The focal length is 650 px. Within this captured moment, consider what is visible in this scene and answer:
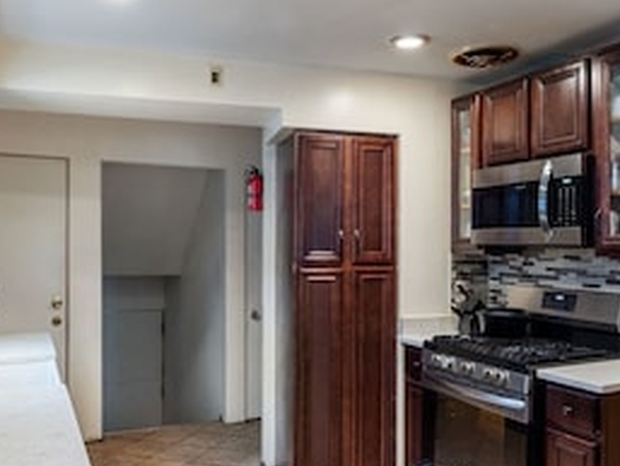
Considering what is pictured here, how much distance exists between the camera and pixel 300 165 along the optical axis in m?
3.50

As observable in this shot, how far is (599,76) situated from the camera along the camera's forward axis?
2.69 m

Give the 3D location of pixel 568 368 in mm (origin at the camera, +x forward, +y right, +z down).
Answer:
(2635, 1088, 568)

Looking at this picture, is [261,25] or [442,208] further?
[442,208]

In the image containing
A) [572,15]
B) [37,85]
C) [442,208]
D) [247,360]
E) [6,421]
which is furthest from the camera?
[247,360]

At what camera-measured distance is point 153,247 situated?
5.57 m

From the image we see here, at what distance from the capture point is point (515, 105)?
3.14m

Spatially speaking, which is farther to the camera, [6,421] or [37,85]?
[37,85]

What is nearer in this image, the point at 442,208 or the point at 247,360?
the point at 442,208

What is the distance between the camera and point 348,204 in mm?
3554

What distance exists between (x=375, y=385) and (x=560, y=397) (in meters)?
1.25

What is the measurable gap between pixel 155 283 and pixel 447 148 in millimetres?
3401

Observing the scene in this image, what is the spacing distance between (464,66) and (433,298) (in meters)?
1.30

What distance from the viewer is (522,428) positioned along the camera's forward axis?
266 centimetres

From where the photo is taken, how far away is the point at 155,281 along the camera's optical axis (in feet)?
20.2

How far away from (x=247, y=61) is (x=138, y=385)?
376cm

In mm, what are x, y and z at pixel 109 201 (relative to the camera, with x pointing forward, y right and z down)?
(5105, -1506, -229)

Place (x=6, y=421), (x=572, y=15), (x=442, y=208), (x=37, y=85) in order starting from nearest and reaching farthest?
(x=6, y=421) < (x=572, y=15) < (x=37, y=85) < (x=442, y=208)

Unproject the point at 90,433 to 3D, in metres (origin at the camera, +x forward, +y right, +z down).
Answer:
(4.52, -1.49, 1.38)

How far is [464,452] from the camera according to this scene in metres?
3.01

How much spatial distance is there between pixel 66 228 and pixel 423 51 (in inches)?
106

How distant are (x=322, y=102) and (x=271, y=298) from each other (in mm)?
1202

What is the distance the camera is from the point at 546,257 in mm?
3395
